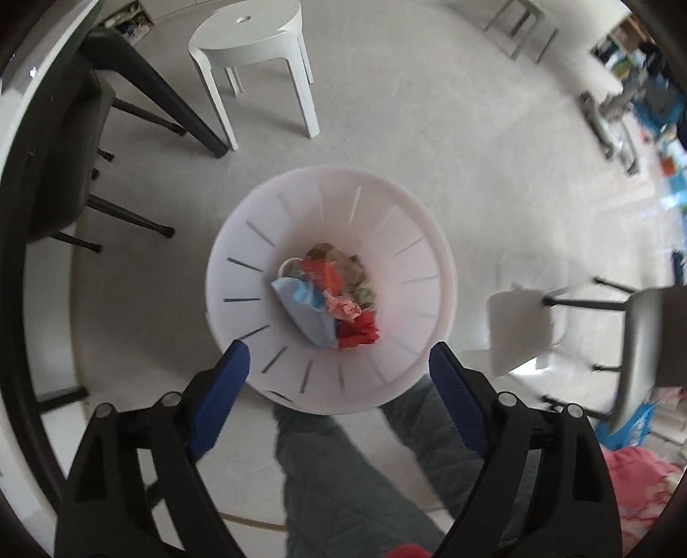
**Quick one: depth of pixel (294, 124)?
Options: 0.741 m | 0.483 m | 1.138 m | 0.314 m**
0.741 m

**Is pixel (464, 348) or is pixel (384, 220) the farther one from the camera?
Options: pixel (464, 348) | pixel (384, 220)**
pixel (464, 348)

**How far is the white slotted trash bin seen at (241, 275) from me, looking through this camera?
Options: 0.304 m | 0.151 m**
0.304 m

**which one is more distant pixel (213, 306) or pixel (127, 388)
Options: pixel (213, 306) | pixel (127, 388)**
pixel (127, 388)

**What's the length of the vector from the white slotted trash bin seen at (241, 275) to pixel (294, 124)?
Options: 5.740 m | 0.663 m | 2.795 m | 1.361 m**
0.663 m

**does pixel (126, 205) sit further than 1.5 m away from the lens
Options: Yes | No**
No

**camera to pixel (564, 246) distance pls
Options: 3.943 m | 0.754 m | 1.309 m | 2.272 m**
0.754 m

